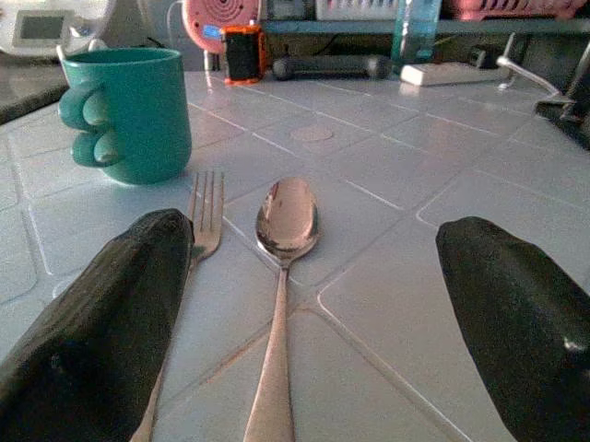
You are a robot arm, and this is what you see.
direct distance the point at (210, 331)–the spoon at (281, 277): 4.6 cm
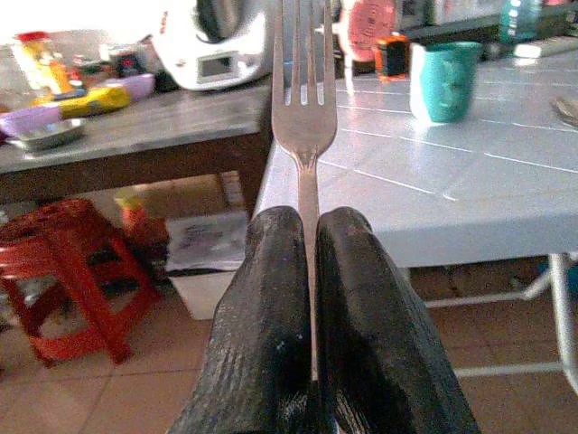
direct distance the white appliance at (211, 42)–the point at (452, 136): 76.4 cm
